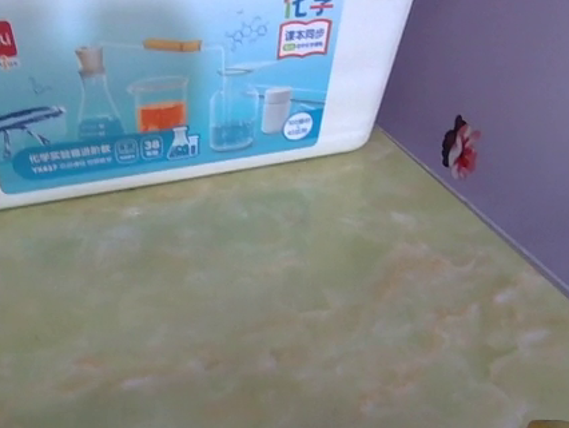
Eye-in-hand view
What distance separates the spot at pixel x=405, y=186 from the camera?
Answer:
13.0 inches
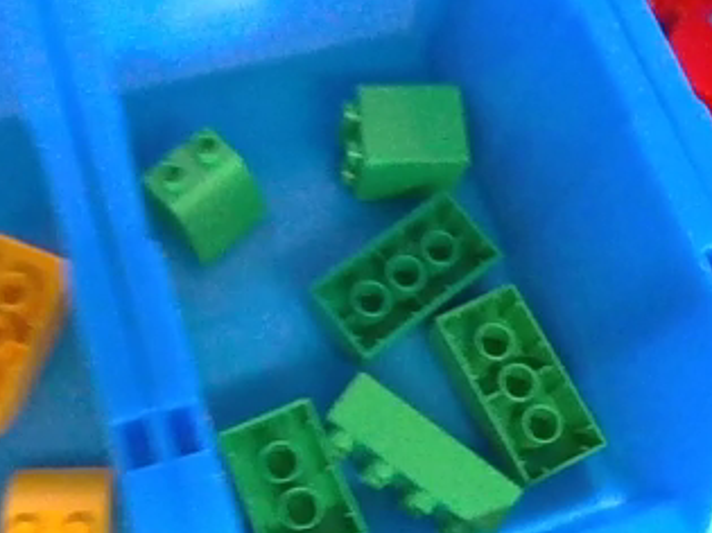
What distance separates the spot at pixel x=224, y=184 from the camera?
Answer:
12.1 inches
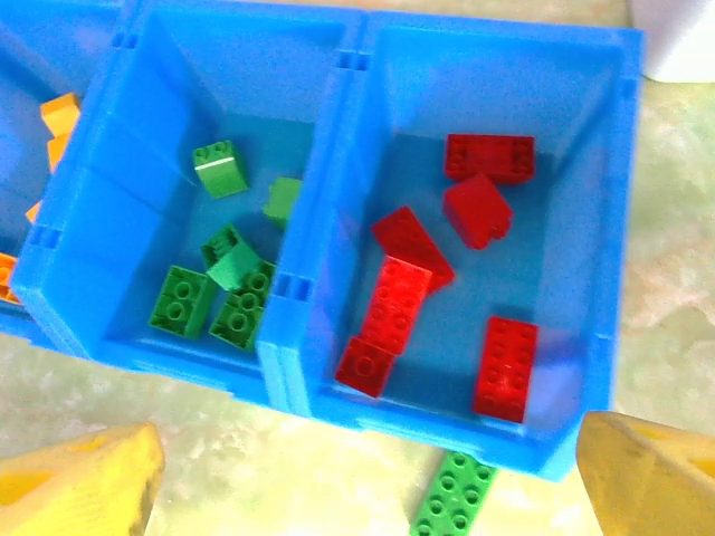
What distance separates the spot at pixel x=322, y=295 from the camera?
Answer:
9.3 inches
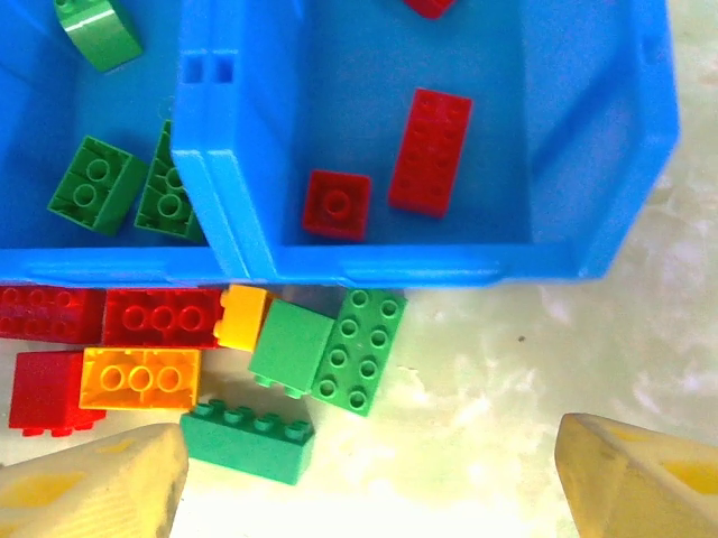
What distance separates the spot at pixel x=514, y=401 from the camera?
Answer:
9.1 inches
